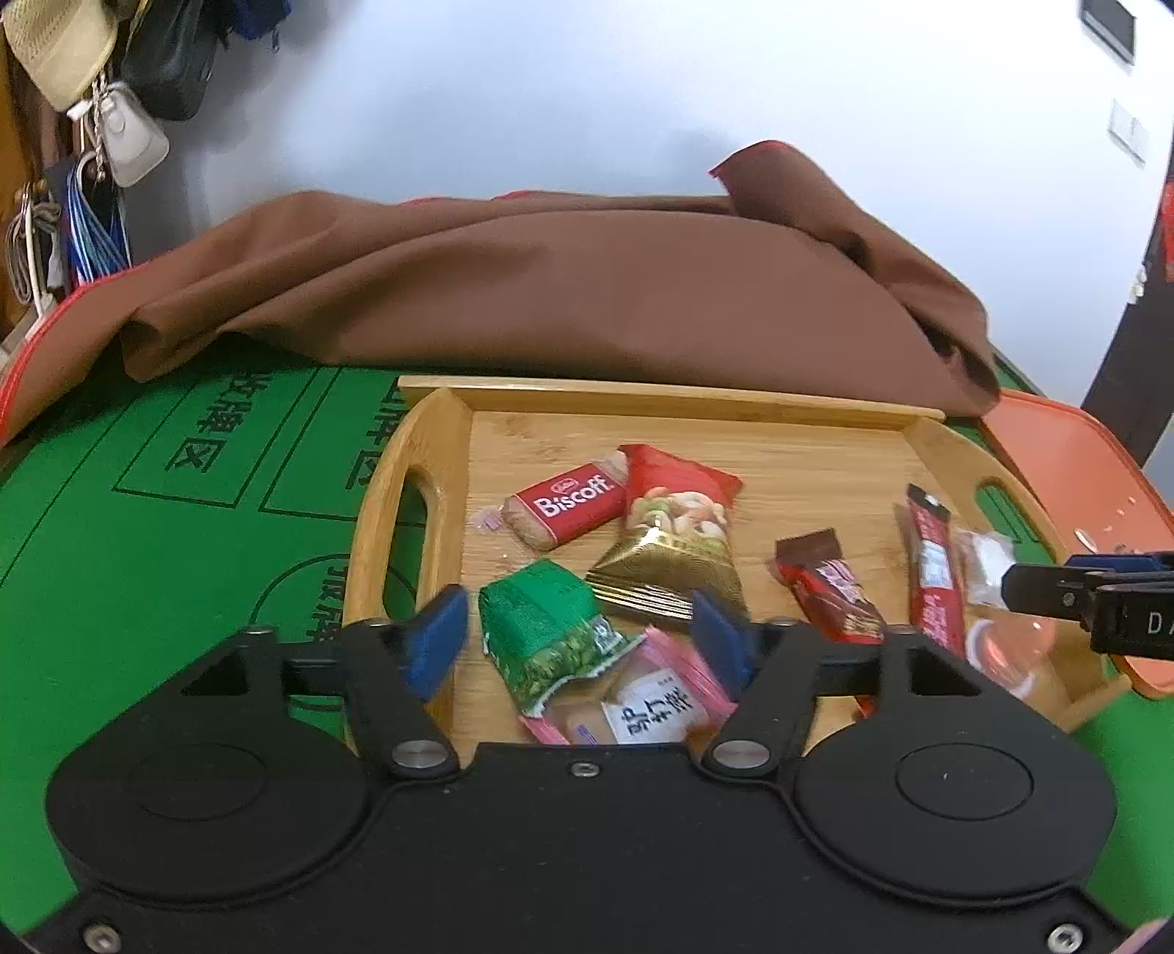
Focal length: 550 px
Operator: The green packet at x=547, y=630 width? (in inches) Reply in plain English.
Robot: Measured across, the green packet at x=547, y=630 comes to 1.6 inches.
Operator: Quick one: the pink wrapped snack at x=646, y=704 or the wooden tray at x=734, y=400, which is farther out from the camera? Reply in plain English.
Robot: From the camera's viewpoint, the farther of the wooden tray at x=734, y=400 and the pink wrapped snack at x=646, y=704 is the wooden tray.
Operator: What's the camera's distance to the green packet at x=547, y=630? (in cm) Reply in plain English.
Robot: From the lens, the green packet at x=547, y=630 is about 17.1 centimetres away.
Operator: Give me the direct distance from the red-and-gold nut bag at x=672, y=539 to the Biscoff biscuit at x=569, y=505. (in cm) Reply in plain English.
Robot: The direct distance between the red-and-gold nut bag at x=672, y=539 and the Biscoff biscuit at x=569, y=505 works out to 5.7 centimetres.
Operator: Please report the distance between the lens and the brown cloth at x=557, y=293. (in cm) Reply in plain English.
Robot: The brown cloth at x=557, y=293 lies at roughly 33.5 centimetres from the camera.
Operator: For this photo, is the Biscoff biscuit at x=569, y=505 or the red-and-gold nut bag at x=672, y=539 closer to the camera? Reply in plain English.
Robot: When the Biscoff biscuit at x=569, y=505 and the red-and-gold nut bag at x=672, y=539 are compared by distance to the camera, the closer is the red-and-gold nut bag.
